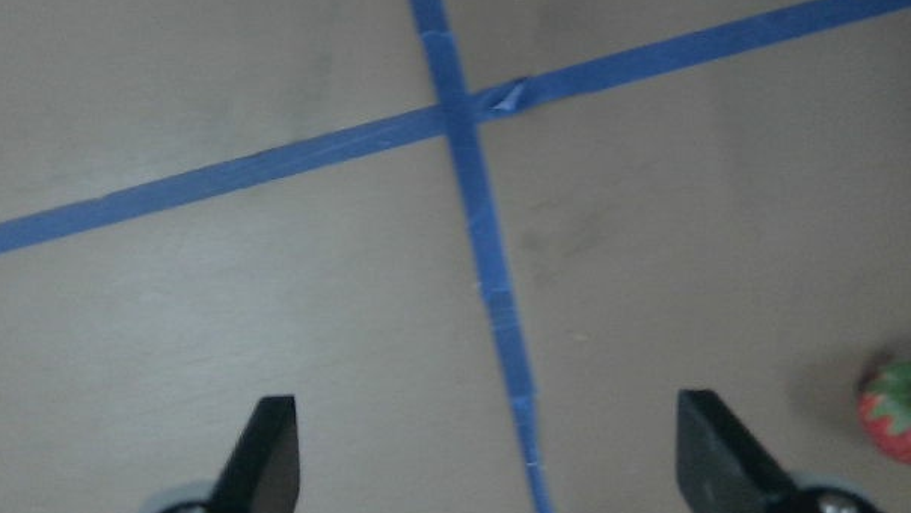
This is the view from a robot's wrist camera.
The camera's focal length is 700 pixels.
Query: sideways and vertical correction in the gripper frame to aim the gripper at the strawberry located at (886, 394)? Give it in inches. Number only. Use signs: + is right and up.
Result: (+5, -1)
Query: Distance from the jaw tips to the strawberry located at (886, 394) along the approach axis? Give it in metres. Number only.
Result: 0.06
